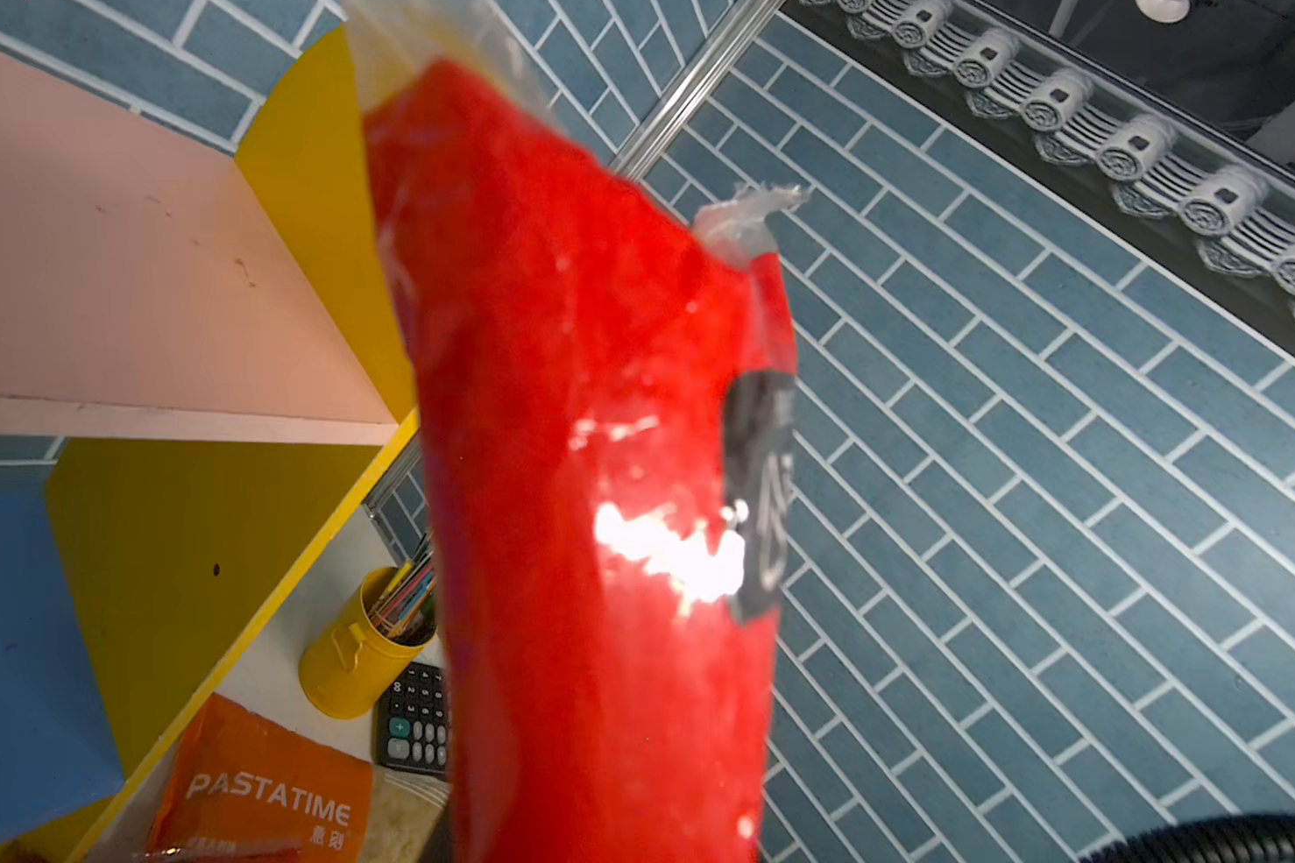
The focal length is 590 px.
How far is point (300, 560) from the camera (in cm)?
28.6
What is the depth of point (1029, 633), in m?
0.560
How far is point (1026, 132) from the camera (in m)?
0.587
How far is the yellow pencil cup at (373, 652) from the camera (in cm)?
56.2
